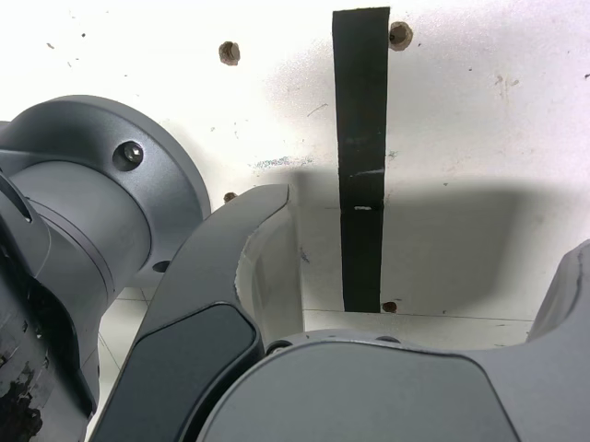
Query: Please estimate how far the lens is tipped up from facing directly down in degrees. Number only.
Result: 34
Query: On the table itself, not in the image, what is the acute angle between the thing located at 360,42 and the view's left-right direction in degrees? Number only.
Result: 84
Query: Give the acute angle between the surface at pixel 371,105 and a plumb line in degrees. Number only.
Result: 89
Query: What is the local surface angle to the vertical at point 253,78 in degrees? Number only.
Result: 90
